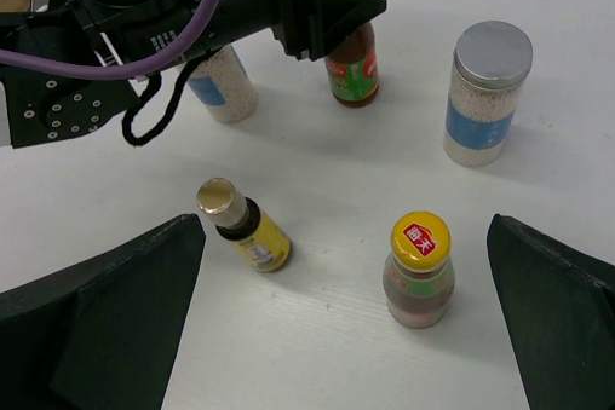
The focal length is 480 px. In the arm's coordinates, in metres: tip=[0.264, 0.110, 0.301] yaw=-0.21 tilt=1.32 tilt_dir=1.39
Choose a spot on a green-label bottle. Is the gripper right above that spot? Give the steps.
Green-label bottle: pixel (354, 74)
Going straight down, the gripper lands at: (389, 334)
Offset right in the image ≈ -0.020 m
Offset up in the image ≈ 0.229 m
Image right, in the arm's axes = (cos(yaw), sin(yaw)) = (cos(-0.21), sin(-0.21)) = (0.978, -0.208)
Image up, in the arm's axes = (-sin(yaw), cos(yaw)) = (0.208, 0.978)
Move = offset right * image right + offset up * image up = -0.020 * (0.978, -0.208) + 0.229 * (0.208, 0.978) = (0.028, 0.228) m
Target = tip + move = (0.264, 0.110) + (0.028, 0.228) = (0.292, 0.338) m
Distance to move = sqrt(0.028^2 + 0.228^2) = 0.230 m
Lined up (within 0.02 m)? 0.230 >= 0.02, so no
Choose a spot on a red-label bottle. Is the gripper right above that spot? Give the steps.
Red-label bottle: pixel (419, 272)
Going straight down, the gripper lands at: (389, 334)
Offset right in the image ≈ 0.026 m
Offset up in the image ≈ 0.014 m
Image right, in the arm's axes = (cos(yaw), sin(yaw)) = (cos(-0.21), sin(-0.21)) = (0.978, -0.208)
Image up, in the arm's axes = (-sin(yaw), cos(yaw)) = (0.208, 0.978)
Move = offset right * image right + offset up * image up = 0.026 * (0.978, -0.208) + 0.014 * (0.208, 0.978) = (0.028, 0.008) m
Target = tip + move = (0.264, 0.110) + (0.028, 0.008) = (0.292, 0.118) m
Distance to move = sqrt(0.028^2 + 0.008^2) = 0.029 m
Lined up (within 0.02 m)? 0.029 >= 0.02, so no
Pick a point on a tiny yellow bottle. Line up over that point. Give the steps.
Tiny yellow bottle: pixel (247, 229)
Going straight down, the gripper lands at: (389, 334)
Offset right in the image ≈ -0.099 m
Offset up in the image ≈ 0.065 m
Image right, in the arm's axes = (cos(yaw), sin(yaw)) = (cos(-0.21), sin(-0.21)) = (0.978, -0.208)
Image up, in the arm's axes = (-sin(yaw), cos(yaw)) = (0.208, 0.978)
Move = offset right * image right + offset up * image up = -0.099 * (0.978, -0.208) + 0.065 * (0.208, 0.978) = (-0.083, 0.084) m
Target = tip + move = (0.264, 0.110) + (-0.083, 0.084) = (0.181, 0.194) m
Distance to move = sqrt((-0.083)^2 + 0.084^2) = 0.118 m
Lined up already (within 0.02 m)? 0.118 >= 0.02, so no
